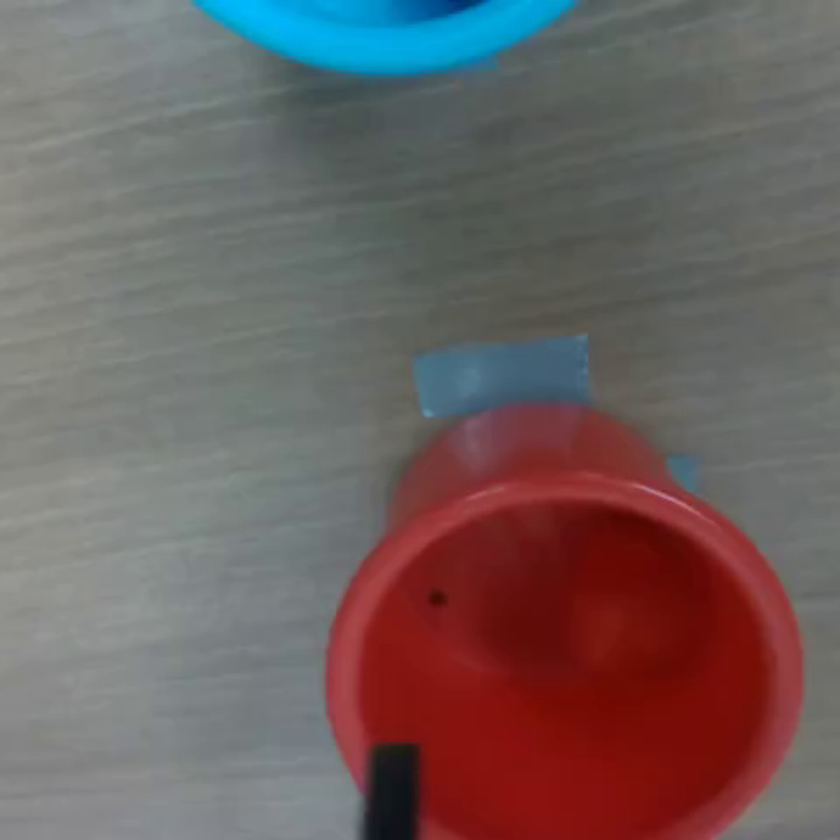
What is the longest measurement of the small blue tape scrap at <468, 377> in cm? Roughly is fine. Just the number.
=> 4
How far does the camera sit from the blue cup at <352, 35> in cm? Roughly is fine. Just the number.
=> 17
